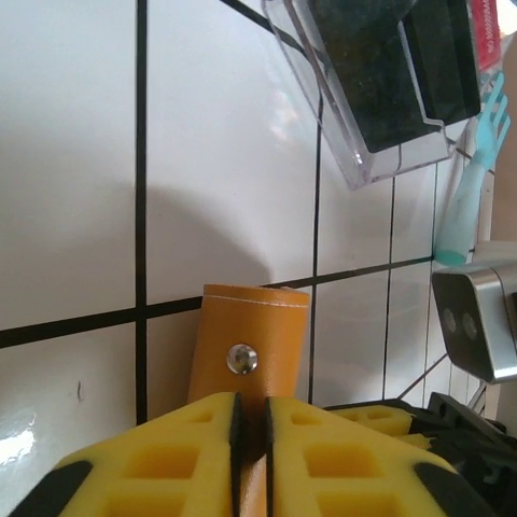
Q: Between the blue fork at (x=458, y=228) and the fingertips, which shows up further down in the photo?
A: The fingertips.
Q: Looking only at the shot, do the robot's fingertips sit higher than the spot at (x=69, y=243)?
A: No.
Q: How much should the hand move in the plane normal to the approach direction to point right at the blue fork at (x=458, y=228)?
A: Right by 0.174 metres, down by 0.062 metres.
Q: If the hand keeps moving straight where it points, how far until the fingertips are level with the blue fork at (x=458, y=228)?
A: Approximately 0.263 metres.
